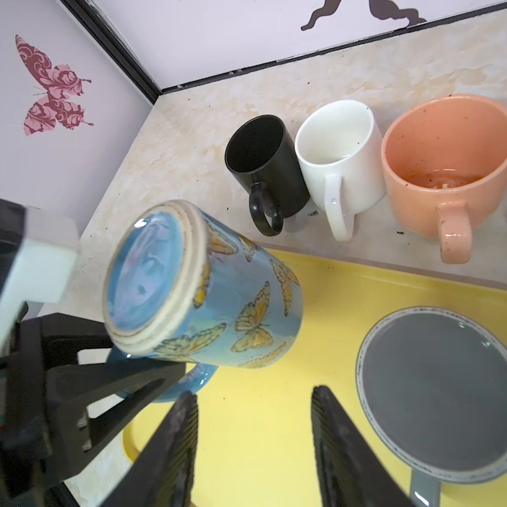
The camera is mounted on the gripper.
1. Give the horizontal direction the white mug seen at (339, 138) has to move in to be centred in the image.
left
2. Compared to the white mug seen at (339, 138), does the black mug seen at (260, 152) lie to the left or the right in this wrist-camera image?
left
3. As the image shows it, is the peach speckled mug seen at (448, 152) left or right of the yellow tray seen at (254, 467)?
right
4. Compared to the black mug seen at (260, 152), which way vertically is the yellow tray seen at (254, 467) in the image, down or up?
down
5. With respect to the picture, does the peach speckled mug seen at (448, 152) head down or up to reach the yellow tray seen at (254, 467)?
down
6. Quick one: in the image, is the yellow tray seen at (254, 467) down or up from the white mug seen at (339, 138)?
down
